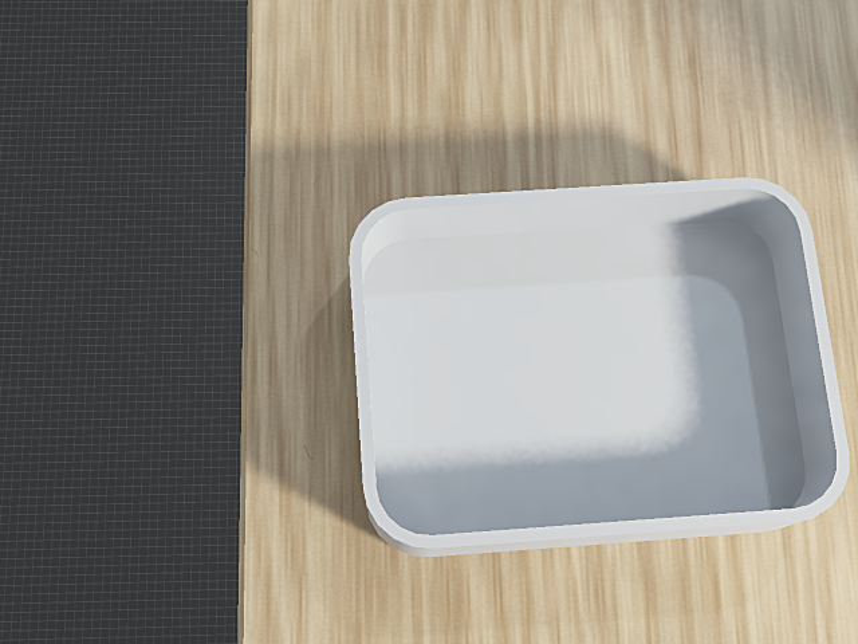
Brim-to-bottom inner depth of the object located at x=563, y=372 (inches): 1 inch
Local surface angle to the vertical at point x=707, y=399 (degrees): 90°
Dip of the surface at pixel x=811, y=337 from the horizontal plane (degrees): 89°
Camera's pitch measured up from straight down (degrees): 15°
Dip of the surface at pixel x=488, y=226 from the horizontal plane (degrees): 90°
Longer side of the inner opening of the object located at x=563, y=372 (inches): 5 inches
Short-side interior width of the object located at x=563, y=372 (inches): 4 inches
